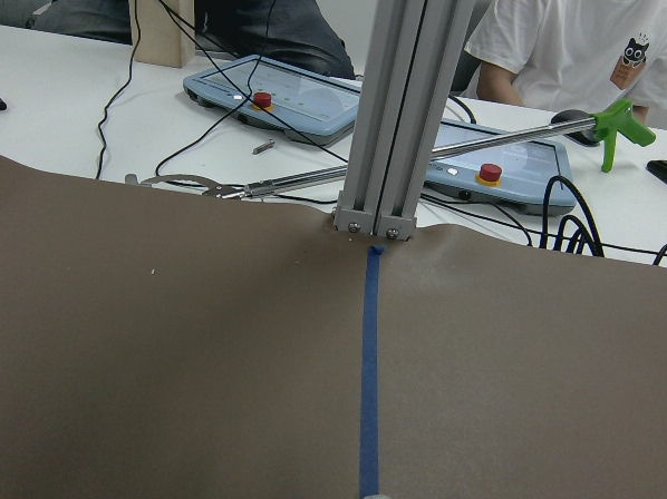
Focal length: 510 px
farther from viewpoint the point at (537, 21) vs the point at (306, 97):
point at (537, 21)
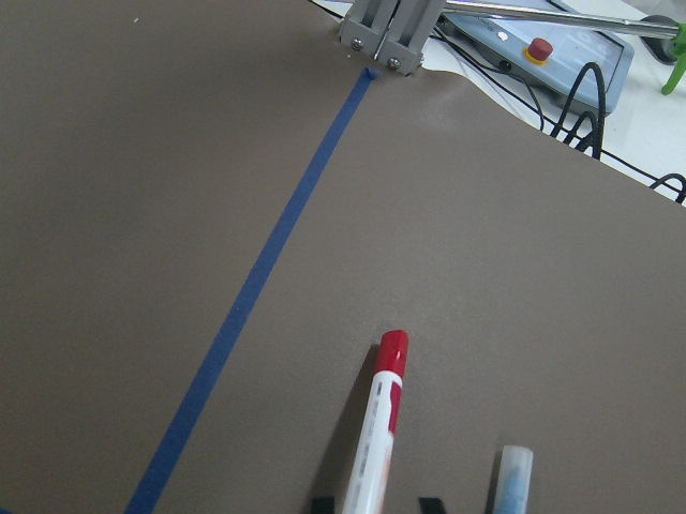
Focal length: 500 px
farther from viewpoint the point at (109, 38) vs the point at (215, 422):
point at (109, 38)
